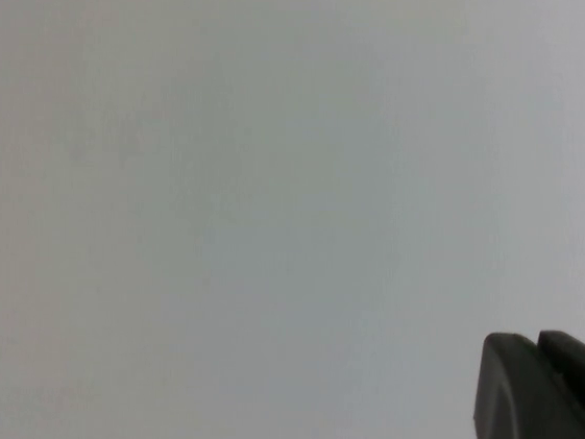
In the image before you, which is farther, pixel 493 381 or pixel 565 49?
pixel 565 49

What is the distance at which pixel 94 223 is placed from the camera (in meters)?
0.51

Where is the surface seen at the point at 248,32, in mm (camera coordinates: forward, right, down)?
(490, -34, -145)

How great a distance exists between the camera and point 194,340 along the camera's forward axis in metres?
0.53

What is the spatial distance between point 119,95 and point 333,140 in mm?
174

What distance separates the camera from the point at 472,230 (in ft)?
1.73

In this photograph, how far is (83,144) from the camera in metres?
0.51

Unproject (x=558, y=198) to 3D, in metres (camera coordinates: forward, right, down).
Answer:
(0.526, 0.218, -0.017)

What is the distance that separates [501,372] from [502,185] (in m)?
0.45

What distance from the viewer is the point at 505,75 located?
0.52 m

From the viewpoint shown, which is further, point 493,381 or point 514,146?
point 514,146

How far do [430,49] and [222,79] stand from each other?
0.17 m

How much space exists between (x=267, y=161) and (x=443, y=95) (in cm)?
15.3

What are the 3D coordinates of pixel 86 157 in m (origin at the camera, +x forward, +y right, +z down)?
(0.507, -0.166, -0.050)

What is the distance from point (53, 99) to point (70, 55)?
0.04 metres

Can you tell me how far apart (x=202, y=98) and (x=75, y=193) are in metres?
0.13

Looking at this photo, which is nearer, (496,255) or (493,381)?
(493,381)

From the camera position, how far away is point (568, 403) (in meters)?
0.09

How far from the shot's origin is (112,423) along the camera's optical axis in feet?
1.75

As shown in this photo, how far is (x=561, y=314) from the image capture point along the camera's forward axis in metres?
0.54

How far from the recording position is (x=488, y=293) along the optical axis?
533mm
